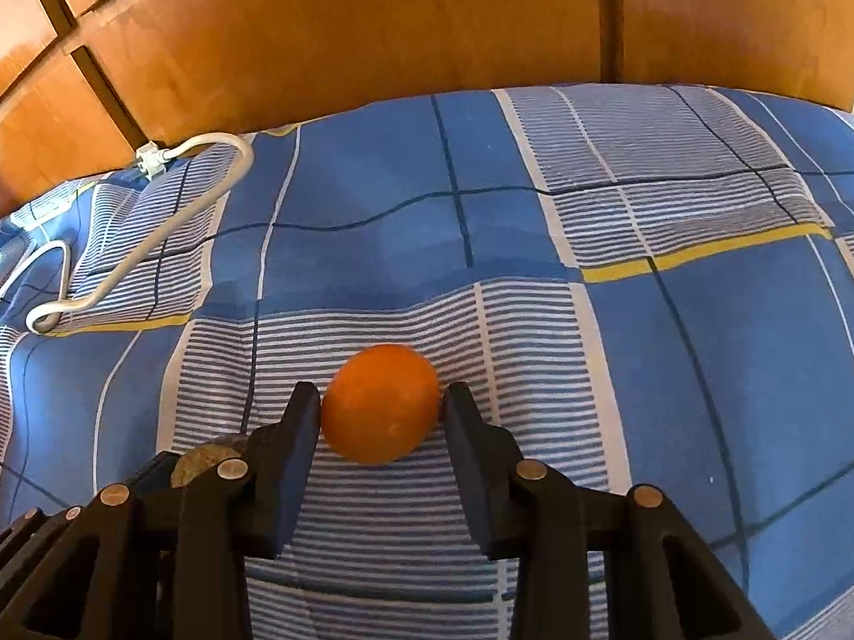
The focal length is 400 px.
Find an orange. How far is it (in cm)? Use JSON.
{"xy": [380, 403], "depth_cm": 10.8}
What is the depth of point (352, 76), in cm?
25.4
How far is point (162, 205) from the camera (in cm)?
23.1
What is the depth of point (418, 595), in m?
0.09
